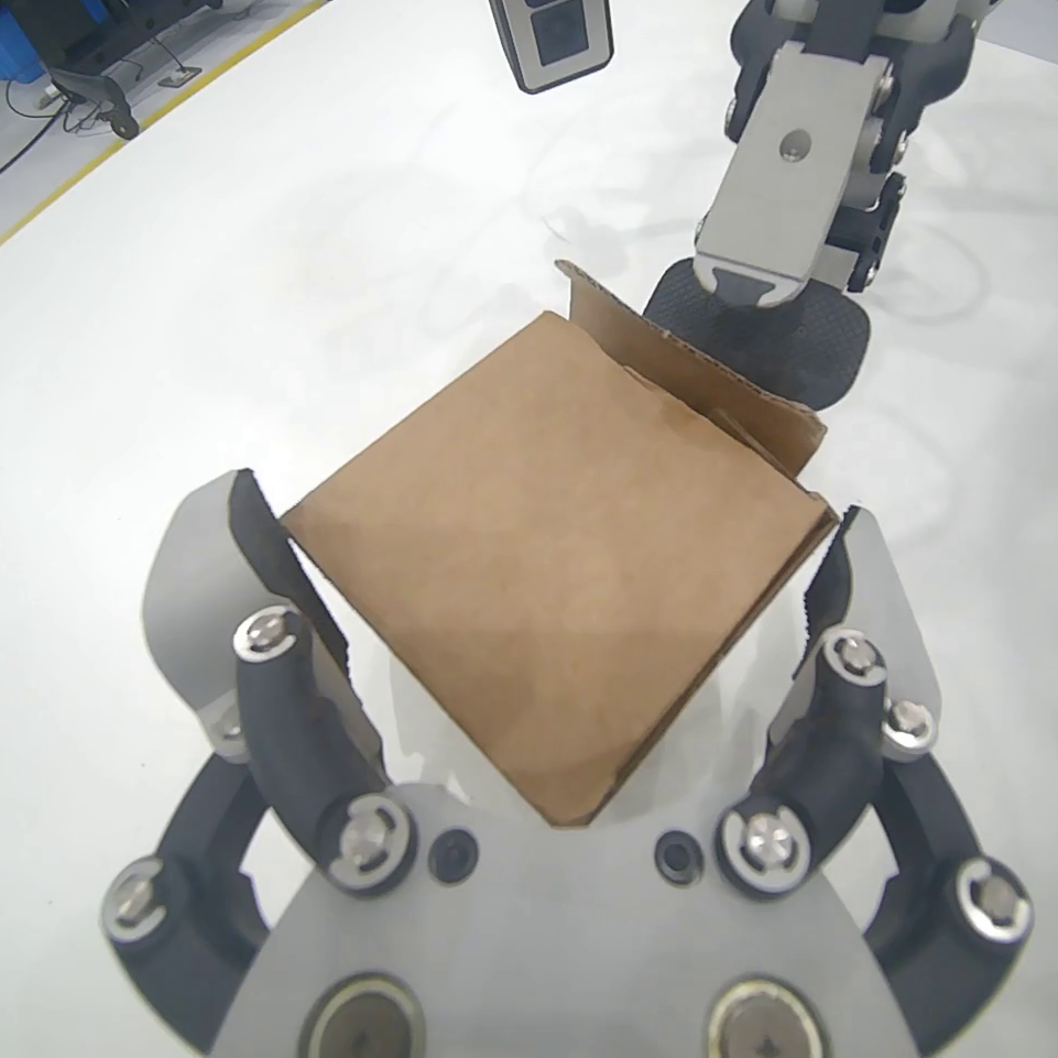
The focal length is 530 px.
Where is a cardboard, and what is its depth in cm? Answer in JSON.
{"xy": [568, 531], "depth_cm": 10.5}
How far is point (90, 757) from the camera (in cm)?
15.8
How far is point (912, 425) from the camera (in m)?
0.213
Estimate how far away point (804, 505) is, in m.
0.111
